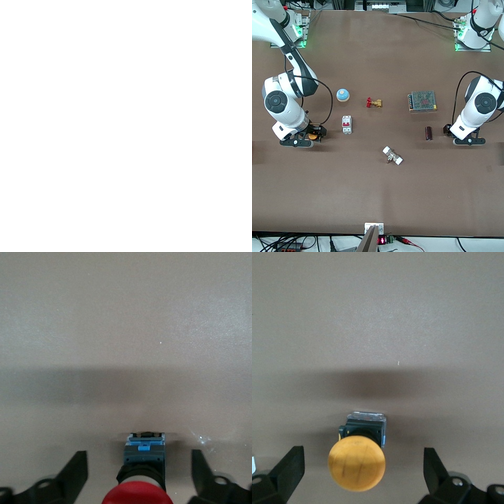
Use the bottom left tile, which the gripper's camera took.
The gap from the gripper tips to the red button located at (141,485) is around 6 cm.
